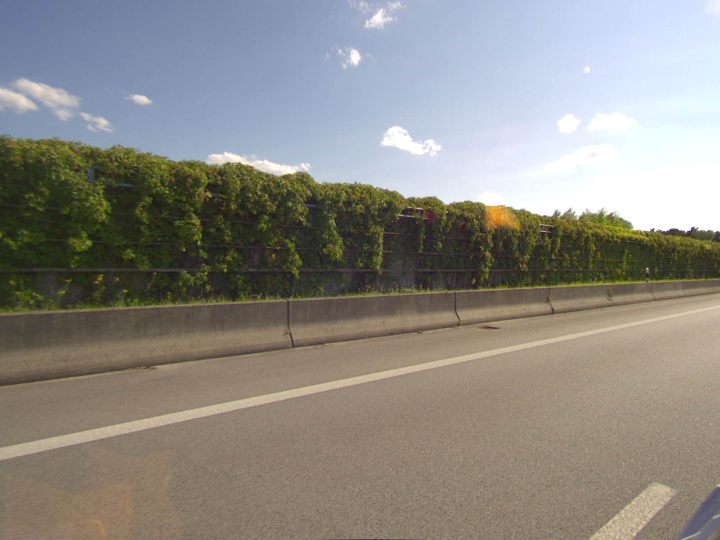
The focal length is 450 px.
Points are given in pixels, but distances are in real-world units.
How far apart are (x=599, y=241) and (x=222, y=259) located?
1852 centimetres

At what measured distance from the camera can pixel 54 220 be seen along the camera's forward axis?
25.3 feet

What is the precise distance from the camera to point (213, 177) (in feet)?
30.7

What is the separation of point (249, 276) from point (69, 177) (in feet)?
12.6

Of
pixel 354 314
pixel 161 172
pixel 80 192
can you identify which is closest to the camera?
pixel 80 192

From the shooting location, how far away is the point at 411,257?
13.4 metres

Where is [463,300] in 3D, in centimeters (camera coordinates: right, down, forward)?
(277, 79, 1187)

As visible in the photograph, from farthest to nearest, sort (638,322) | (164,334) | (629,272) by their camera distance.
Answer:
(629,272) → (638,322) → (164,334)

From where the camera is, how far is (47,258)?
7601 millimetres

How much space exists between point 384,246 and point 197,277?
5469 mm

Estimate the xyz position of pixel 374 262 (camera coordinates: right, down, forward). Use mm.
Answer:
(397, -208, 11877)

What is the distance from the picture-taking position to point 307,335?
8.64 meters

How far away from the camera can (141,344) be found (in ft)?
22.6

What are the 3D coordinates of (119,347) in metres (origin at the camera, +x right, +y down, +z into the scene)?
(-3.53, 1.10, 6.69)

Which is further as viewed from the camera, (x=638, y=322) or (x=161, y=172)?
(x=638, y=322)

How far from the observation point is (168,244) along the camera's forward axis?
29.3ft

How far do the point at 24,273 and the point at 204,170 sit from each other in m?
3.56

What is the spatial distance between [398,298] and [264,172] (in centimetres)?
412

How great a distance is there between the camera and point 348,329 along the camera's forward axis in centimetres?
929

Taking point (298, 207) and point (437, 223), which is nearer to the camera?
point (298, 207)

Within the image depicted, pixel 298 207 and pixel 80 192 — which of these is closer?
pixel 80 192

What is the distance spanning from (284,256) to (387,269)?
315 cm

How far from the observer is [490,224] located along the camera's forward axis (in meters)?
15.0
